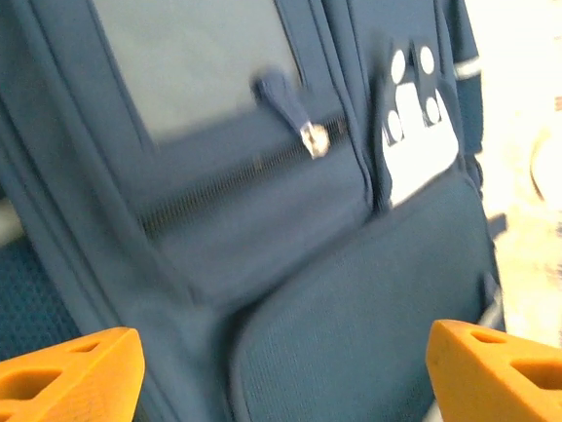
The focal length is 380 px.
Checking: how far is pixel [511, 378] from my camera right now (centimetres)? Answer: 6.4 cm
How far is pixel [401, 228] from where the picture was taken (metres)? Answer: 0.211 m
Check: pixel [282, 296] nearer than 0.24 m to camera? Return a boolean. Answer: true
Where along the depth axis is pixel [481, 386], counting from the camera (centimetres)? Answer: 7.0 cm
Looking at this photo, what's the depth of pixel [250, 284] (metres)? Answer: 0.154 m
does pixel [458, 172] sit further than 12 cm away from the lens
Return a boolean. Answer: true
